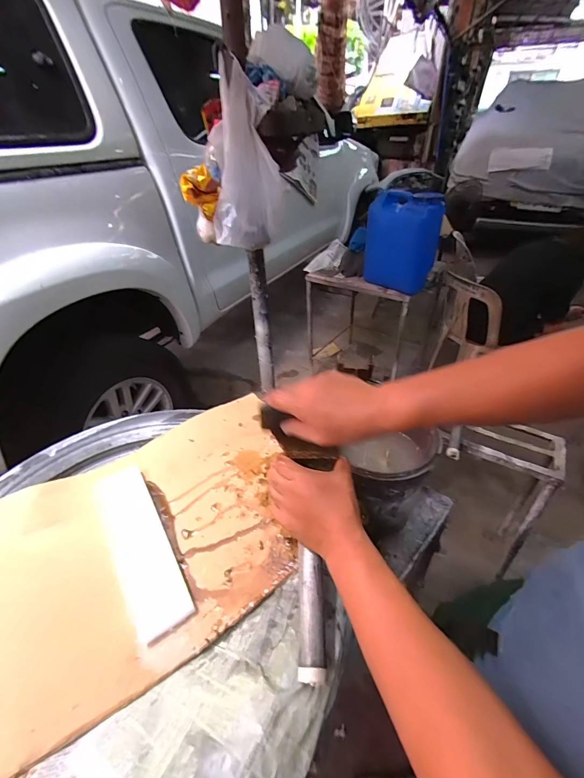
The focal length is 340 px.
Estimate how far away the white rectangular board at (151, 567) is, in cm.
54.2
